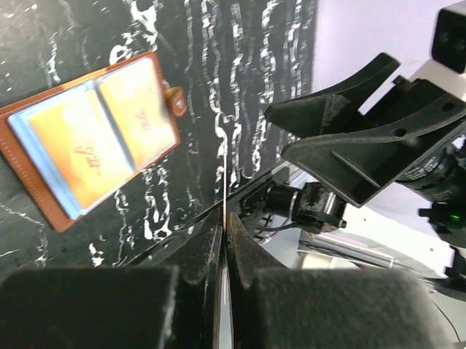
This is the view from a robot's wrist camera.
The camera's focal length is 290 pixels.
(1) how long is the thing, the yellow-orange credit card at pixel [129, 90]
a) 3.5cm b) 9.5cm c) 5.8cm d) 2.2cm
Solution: b
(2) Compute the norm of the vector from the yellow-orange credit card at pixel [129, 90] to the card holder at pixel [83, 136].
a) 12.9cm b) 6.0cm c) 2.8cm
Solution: b
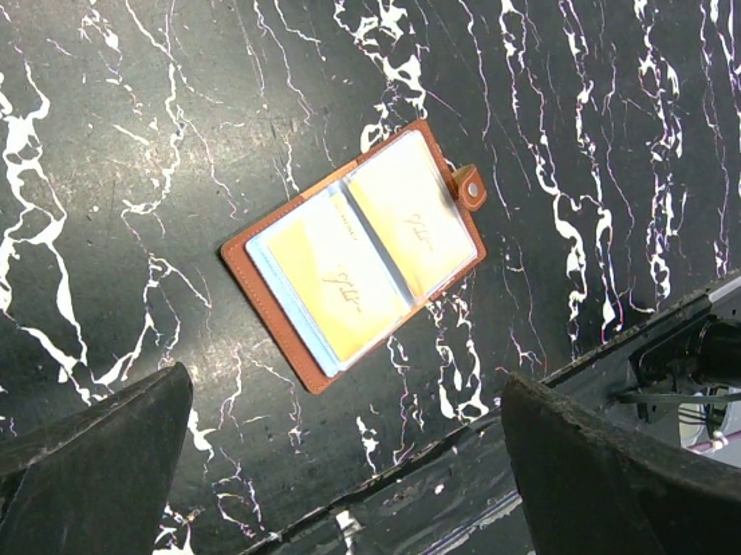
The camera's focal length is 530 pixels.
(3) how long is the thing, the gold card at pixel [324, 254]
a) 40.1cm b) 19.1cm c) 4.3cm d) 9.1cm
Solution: d
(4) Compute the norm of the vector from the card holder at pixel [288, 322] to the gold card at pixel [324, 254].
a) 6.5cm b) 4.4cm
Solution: b
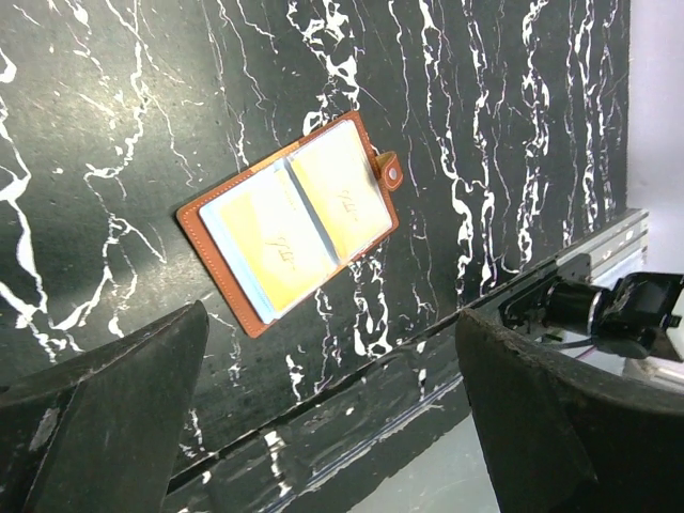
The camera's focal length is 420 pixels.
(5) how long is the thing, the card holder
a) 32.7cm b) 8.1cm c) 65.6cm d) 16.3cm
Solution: d
